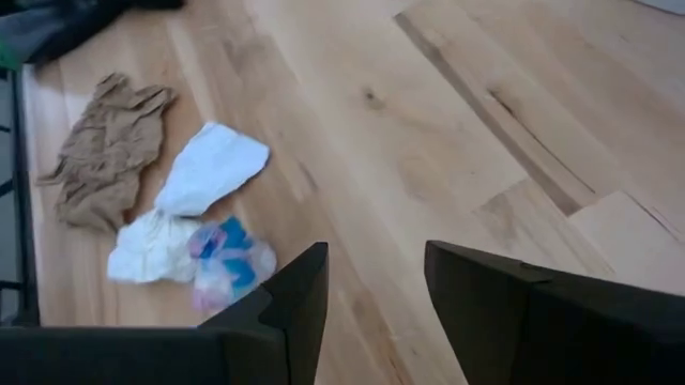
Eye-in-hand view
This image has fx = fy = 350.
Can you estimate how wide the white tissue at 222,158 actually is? My estimate is 3.3 inches.
